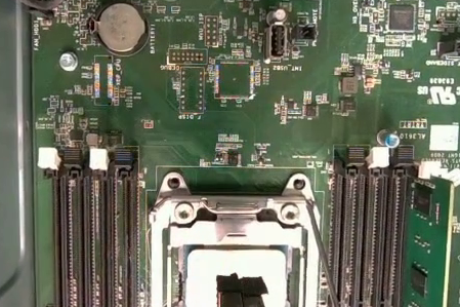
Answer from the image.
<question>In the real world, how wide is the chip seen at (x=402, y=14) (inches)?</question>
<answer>Just about 0.4in.</answer>
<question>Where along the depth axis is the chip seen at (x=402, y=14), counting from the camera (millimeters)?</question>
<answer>Its depth is about 178mm.</answer>
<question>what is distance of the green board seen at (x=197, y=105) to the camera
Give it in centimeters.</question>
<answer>Approximately 17.9cm.</answer>
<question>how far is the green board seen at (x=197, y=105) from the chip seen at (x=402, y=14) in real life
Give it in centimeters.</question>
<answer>About 9.9cm, straight-line.</answer>
